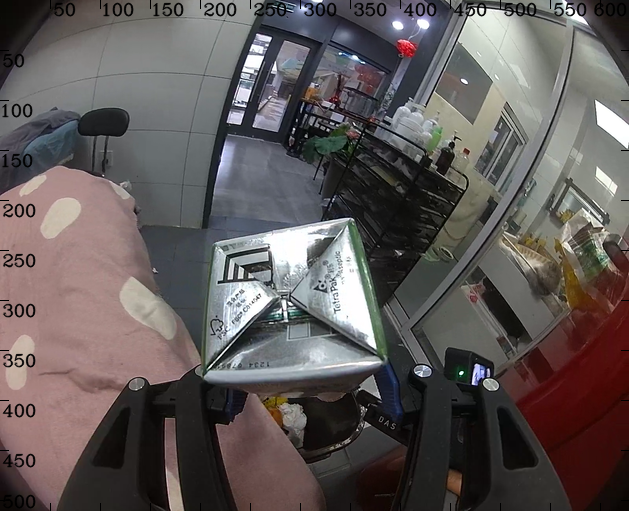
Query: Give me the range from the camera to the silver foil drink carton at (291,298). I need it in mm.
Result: 81 mm
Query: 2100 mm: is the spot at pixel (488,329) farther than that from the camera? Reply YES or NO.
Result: NO
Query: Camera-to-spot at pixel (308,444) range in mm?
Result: 423 mm
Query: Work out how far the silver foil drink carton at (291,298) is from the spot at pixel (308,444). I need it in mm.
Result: 518 mm
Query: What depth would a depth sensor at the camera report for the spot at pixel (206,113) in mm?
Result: 918 mm
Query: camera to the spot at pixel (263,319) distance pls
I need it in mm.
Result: 78 mm
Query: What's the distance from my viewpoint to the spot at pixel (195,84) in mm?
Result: 790 mm
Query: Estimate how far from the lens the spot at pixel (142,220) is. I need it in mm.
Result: 1164 mm
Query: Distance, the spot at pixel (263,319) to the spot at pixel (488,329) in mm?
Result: 1191 mm
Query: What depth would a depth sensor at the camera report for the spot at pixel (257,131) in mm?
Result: 3824 mm
